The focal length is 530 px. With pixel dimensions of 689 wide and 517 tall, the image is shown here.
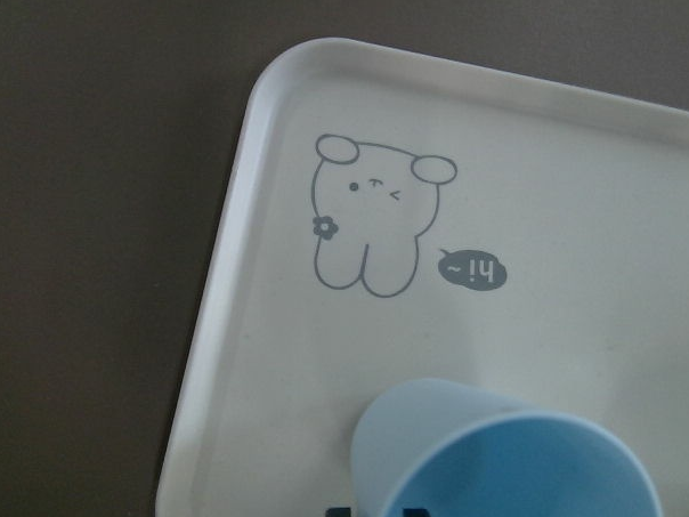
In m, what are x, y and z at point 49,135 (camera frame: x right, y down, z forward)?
(-0.124, -0.052, 0.221)

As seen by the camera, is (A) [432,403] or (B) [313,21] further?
(B) [313,21]

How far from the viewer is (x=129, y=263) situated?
217mm

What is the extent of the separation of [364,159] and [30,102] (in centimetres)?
14.3

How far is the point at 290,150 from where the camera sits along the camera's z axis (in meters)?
0.222

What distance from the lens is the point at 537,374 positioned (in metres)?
0.217

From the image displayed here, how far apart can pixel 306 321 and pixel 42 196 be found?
0.396ft

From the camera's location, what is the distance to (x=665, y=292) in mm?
221

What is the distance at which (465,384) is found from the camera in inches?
8.50

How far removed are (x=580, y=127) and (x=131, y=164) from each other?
0.622 ft

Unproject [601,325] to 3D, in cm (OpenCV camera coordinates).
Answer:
(10.6, 2.8, 21.9)

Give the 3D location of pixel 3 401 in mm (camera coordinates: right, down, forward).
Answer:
(-136, 57, 211)

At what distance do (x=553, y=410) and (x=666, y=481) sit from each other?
0.176 ft

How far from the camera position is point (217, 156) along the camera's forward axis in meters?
0.222

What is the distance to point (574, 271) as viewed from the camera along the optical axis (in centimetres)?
22.1

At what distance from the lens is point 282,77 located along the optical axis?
0.216 meters

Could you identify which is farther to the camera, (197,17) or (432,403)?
(197,17)

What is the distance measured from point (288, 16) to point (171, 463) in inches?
7.44

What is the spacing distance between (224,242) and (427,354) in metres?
0.093

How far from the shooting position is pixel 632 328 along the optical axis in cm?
22.0
